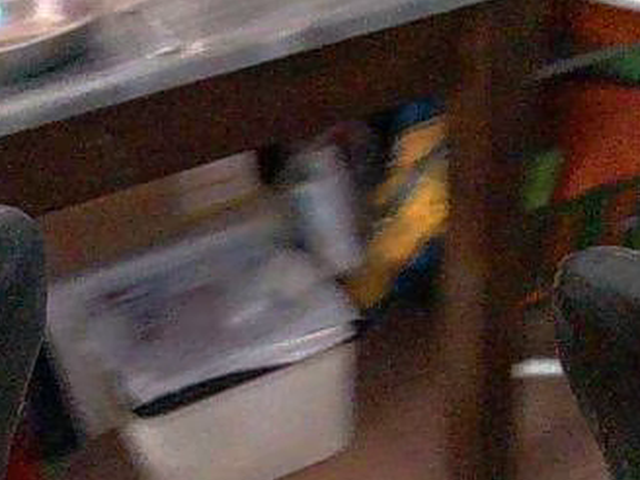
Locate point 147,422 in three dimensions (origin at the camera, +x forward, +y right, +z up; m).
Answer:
(0.970, -0.215, -0.226)

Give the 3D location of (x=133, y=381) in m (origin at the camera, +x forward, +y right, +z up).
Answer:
(0.943, -0.226, -0.171)

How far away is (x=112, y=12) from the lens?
0.653 m

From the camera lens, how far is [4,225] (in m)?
0.090

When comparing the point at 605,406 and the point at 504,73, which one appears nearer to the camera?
the point at 605,406

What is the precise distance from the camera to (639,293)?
89 millimetres

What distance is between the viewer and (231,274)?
43.13 inches

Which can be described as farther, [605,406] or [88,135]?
[88,135]

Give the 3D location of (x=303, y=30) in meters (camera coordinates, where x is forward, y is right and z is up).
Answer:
(0.552, -0.012, 0.148)

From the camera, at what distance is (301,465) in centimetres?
114.6

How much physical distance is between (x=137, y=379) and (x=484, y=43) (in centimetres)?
56.5

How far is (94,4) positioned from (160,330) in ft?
1.725

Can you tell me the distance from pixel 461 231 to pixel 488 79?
0.181 m

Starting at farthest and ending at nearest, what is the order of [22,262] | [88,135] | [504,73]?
[504,73] > [88,135] > [22,262]

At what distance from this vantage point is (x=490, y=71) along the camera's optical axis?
2.193 ft

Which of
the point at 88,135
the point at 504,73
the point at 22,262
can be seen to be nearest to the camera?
the point at 22,262

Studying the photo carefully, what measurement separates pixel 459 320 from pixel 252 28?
0.431m

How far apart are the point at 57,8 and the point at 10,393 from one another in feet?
1.922

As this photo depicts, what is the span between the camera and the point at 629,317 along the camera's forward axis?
0.089 metres

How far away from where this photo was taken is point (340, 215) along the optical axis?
113.5cm

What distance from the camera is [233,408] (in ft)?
3.347

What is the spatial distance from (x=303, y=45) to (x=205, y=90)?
0.076 metres
